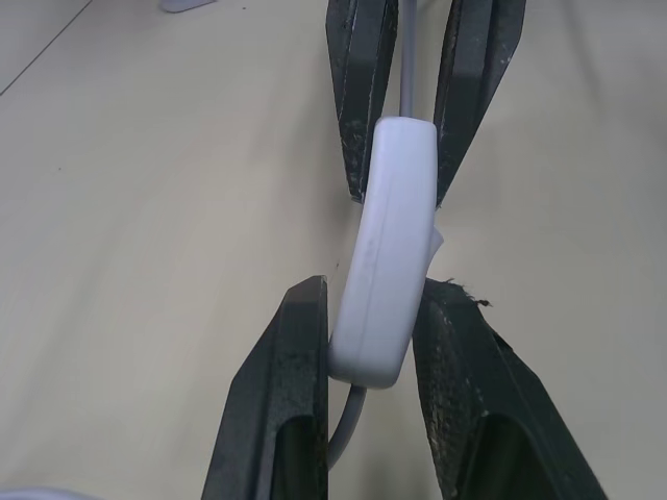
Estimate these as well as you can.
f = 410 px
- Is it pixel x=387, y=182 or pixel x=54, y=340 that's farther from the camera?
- pixel x=54, y=340
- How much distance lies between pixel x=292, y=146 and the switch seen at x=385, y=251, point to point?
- about 12.7 cm
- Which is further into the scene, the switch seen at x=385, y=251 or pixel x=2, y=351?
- pixel x=2, y=351
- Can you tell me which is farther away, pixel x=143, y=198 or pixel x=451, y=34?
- pixel x=143, y=198
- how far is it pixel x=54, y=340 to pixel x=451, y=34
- about 16.9 cm
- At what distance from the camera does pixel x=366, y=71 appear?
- about 9.8 cm
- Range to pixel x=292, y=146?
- about 18.9 cm
